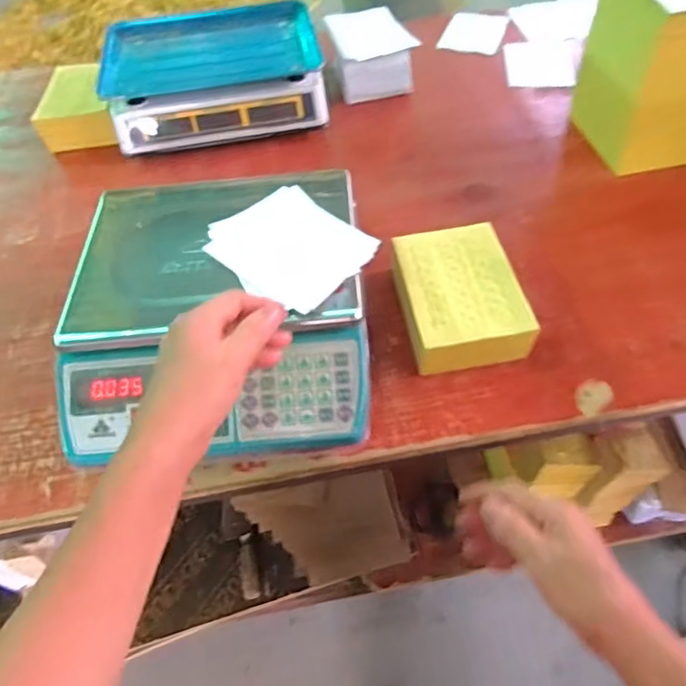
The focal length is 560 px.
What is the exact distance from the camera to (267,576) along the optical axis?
99.4 centimetres

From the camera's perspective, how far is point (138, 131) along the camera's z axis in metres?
0.81

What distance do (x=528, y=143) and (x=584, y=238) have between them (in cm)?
20.9

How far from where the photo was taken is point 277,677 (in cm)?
122.2

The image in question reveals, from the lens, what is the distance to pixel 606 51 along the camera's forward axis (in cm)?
70.0

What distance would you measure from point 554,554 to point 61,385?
0.46 meters

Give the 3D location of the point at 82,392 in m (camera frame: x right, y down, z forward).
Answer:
(-0.249, 0.046, 0.548)

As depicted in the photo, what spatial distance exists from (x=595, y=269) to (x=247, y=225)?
0.41 m

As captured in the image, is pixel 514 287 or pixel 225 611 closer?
pixel 514 287

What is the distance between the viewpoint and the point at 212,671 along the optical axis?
1201 mm

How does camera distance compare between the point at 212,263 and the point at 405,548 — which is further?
the point at 405,548

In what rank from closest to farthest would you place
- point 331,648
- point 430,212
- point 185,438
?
point 185,438 → point 430,212 → point 331,648

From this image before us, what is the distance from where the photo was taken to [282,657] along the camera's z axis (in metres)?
1.24

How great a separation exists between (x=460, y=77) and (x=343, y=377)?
669 millimetres

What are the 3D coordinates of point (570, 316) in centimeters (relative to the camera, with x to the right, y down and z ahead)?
(25.5, -3.0, 61.9)

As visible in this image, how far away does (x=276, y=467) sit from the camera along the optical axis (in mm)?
560

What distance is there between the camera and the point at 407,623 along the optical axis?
1282 mm

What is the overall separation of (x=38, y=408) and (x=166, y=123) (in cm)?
43.8

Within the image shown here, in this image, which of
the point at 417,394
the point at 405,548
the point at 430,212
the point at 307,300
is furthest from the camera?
the point at 405,548

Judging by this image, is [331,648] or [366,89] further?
[331,648]

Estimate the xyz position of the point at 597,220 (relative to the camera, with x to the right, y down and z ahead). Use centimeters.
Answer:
(32.7, -15.7, 69.9)

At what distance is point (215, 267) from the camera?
57.4 cm

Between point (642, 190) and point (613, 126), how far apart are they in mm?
95
